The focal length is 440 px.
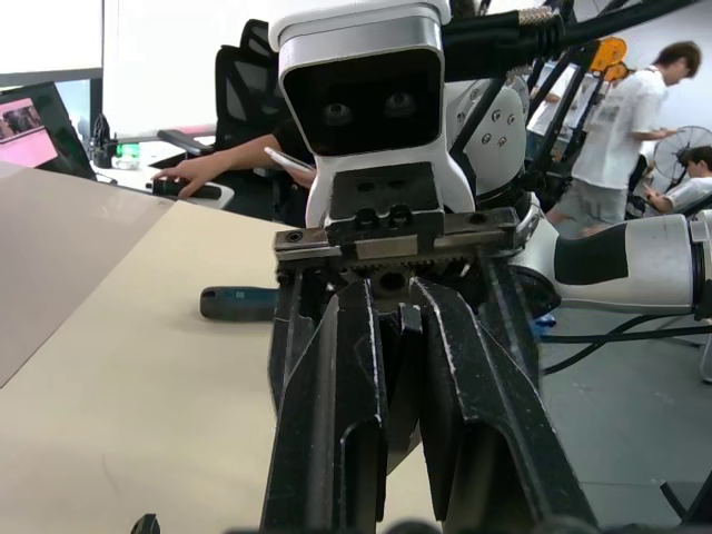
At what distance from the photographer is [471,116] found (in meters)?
0.209

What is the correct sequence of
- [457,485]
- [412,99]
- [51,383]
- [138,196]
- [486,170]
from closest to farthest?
1. [457,485]
2. [412,99]
3. [486,170]
4. [51,383]
5. [138,196]

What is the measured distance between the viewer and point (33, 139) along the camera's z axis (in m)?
0.860

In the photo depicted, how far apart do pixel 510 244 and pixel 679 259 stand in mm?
222

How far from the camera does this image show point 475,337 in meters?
0.070

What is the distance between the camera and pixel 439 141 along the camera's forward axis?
14.2cm

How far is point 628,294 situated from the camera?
29.5cm

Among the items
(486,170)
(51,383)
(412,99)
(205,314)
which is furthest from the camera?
(205,314)

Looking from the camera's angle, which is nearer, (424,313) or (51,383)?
(424,313)

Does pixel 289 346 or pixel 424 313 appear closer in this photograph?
pixel 424 313

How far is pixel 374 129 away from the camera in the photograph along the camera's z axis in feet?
0.442

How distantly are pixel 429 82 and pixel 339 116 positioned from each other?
1.08 inches

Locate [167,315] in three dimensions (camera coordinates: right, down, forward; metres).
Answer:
(-0.194, 0.056, 0.458)

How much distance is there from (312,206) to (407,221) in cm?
4.3

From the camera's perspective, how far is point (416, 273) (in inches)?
5.52

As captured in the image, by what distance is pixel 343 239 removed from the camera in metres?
0.134

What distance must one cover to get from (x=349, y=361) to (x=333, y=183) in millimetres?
94

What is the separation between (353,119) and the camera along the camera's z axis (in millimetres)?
130

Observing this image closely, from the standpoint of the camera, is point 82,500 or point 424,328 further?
point 82,500

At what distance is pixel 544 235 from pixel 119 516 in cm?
33.9

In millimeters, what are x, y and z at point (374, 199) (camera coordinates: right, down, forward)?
(7, -20, 139)

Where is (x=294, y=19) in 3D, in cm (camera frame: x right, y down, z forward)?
(-1.4, -5.6, 10.2)

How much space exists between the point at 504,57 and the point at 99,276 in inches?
19.61
